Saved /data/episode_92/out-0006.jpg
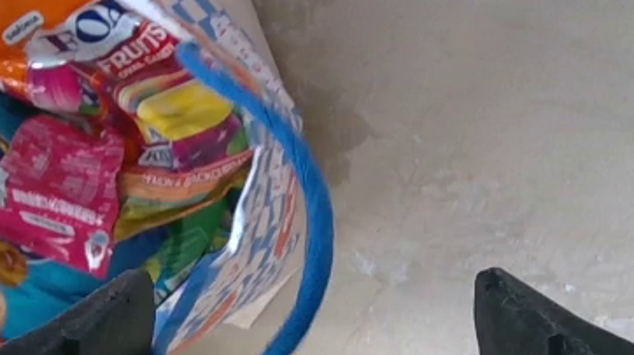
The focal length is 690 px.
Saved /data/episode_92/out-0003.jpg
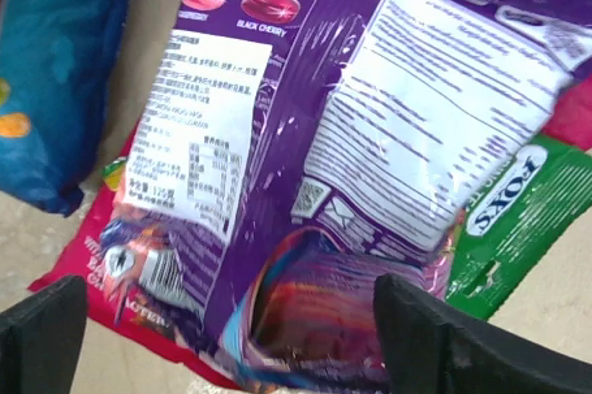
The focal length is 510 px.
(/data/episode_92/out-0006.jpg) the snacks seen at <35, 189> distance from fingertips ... 250mm
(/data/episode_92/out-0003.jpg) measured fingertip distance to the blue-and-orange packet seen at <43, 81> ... 141mm
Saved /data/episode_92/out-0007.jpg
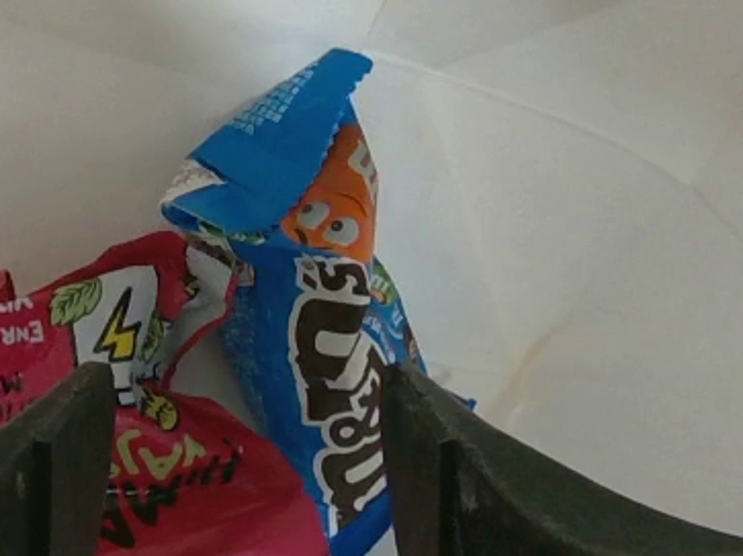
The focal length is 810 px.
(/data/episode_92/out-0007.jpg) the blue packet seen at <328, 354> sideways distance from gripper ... right by 18mm
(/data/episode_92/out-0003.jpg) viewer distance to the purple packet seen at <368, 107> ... 137mm
